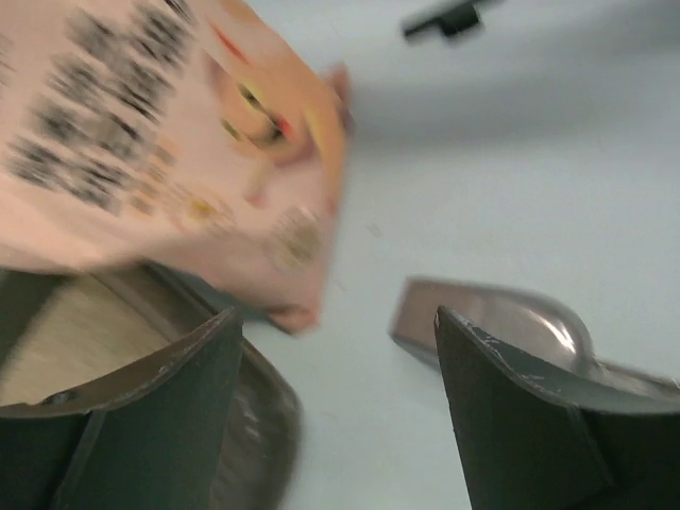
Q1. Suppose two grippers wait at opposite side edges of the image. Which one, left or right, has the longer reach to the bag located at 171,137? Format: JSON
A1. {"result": "right"}

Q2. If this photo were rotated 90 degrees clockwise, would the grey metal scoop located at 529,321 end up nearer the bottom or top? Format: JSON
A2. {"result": "bottom"}

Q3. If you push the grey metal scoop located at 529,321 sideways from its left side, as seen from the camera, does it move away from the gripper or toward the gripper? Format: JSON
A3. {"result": "away from the gripper"}

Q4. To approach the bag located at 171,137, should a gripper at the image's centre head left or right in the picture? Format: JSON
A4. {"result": "left"}

